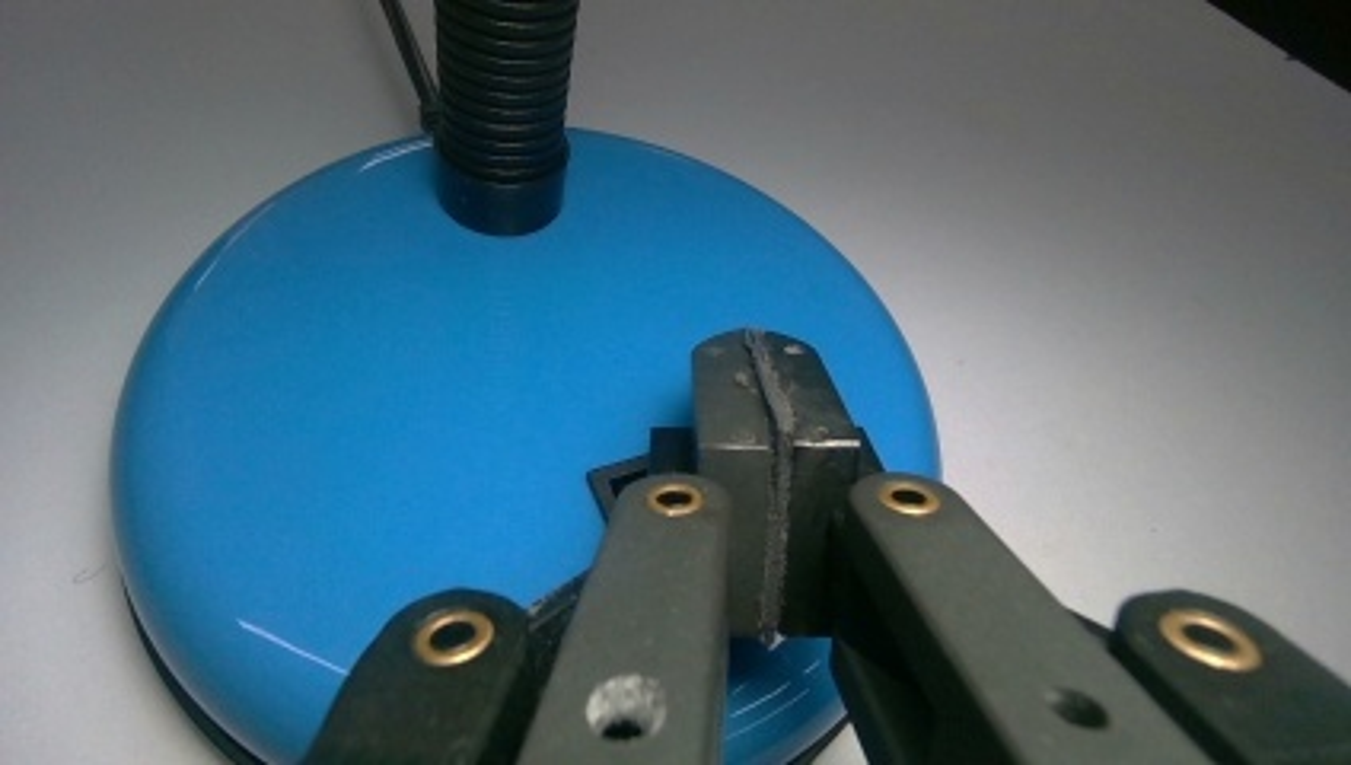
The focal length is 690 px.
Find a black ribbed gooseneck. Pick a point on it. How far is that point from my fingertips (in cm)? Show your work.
Where the fingertips would meet: at (737, 395), depth ≈ 11.2 cm
Black ribbed gooseneck: at (505, 39), depth ≈ 10.6 cm
Ahead = object depth - fingertip depth = 10.6 - 11.2 = -0.6 cm
Right of the fingertips ≈ -3.6 cm
Down from the fingertips ≈ -5.5 cm
Distance = sqrt(ahead^2 + right^2 + down^2) = sqrt((-0.6)^2 + (-3.6)^2 + (-5.5)^2) = 6.6 cm
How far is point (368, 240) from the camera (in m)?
0.122
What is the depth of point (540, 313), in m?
0.119
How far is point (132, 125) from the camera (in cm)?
16.4
